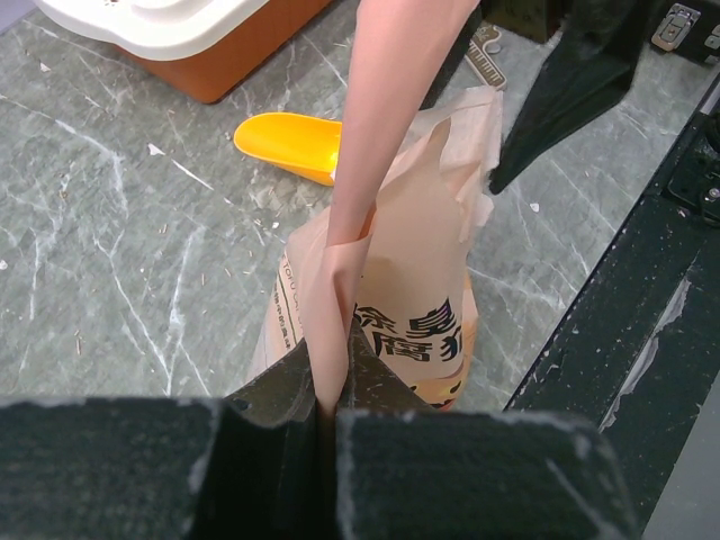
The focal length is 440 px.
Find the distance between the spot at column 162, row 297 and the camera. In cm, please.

39.1

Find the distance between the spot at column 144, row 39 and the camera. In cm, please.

36.2

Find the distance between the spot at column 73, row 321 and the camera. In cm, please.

38.5

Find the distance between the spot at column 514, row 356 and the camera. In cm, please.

36.1

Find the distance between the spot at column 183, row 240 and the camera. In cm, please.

41.3

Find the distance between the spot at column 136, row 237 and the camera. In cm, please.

41.5

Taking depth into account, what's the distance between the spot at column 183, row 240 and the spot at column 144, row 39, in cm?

17.1

